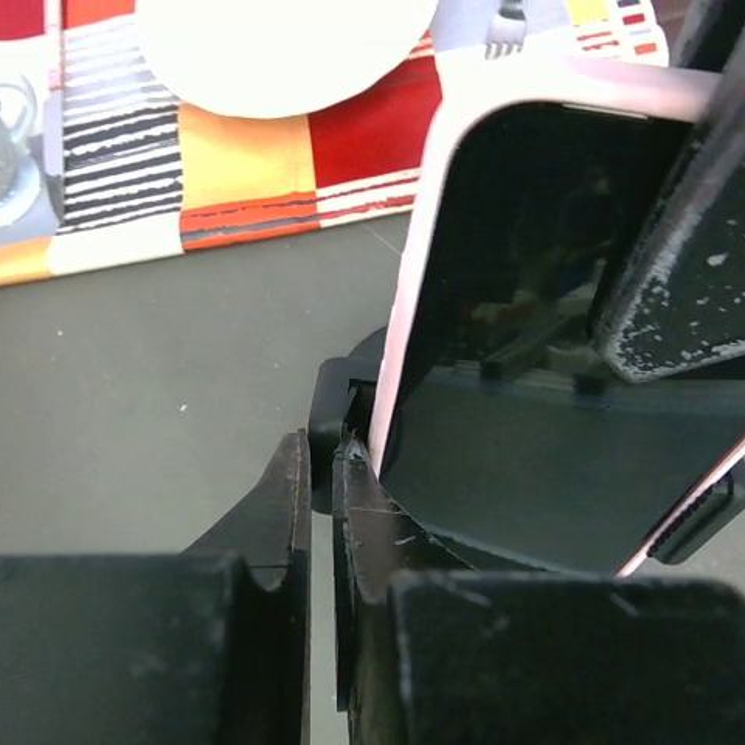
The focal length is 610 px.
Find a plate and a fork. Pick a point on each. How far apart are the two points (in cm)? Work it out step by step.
Plate: at (238, 58), depth ≈ 42.1 cm
Fork: at (506, 31), depth ≈ 40.8 cm
Difference in the image plane ≈ 18.4 cm
Depth difference = 42.1 - 40.8 = 1.3 cm
Total distance = √(difference in the image plane² + depth difference²) = √(18.4² + 1.3²) = 18.4 cm
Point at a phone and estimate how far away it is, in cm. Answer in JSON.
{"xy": [545, 461], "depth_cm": 12.9}
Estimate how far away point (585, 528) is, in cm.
14.4
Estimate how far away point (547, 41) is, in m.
0.402
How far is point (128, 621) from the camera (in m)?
0.032
